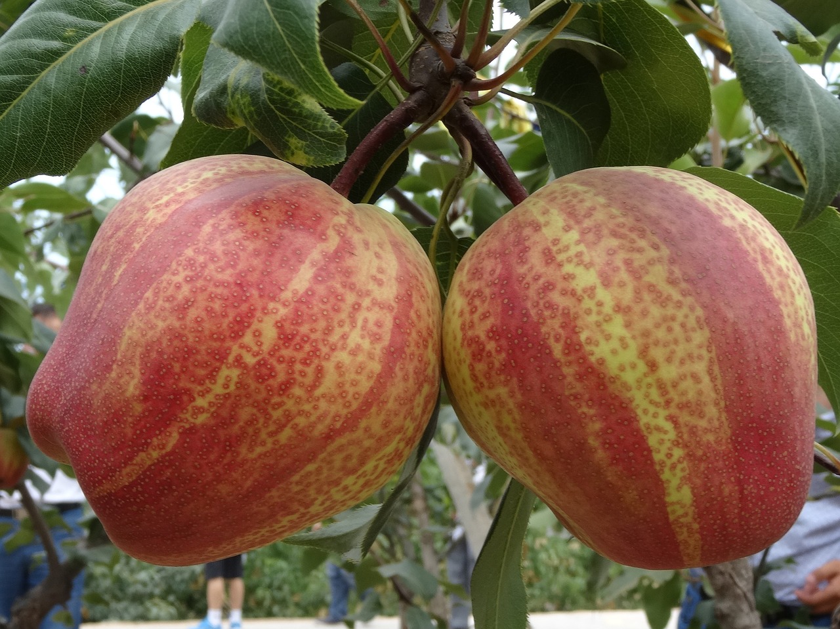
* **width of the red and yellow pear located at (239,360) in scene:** 0.085 m
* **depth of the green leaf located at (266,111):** 0.261 m
